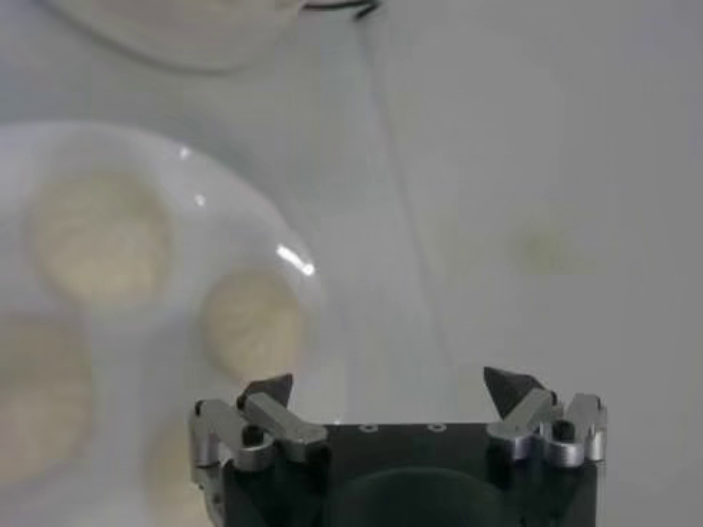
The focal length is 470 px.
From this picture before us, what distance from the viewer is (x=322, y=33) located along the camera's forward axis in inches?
21.70

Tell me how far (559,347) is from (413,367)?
0.498 feet

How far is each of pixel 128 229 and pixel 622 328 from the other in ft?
1.41

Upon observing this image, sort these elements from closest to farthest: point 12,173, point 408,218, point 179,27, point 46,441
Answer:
point 46,441 < point 12,173 < point 179,27 < point 408,218

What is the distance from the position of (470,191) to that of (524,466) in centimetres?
41.8

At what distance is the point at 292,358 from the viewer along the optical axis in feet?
1.25

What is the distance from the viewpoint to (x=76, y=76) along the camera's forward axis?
32.9 centimetres

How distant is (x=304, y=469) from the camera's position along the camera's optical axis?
144mm

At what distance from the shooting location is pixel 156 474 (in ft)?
0.95

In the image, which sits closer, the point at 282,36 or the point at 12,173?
the point at 12,173

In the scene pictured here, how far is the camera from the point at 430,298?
1.847 feet

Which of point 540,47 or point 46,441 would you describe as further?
point 540,47

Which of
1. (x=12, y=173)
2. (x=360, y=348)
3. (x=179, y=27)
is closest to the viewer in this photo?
(x=12, y=173)

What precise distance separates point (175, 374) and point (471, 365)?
1.115 feet

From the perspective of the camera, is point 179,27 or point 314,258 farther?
point 314,258

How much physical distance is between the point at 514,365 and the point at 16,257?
44.9 centimetres

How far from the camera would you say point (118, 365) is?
29.4 cm

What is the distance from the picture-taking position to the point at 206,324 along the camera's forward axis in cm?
34.2

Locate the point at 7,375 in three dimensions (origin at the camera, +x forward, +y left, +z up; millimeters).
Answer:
(240, 172, -56)

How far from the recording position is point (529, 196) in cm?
48.6

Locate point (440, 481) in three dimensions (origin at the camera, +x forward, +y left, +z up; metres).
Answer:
(0.133, -0.026, -0.063)

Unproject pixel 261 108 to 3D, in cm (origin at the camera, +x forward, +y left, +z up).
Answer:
(44.7, 8.4, 14.5)

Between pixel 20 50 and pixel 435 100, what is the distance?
39.7 cm
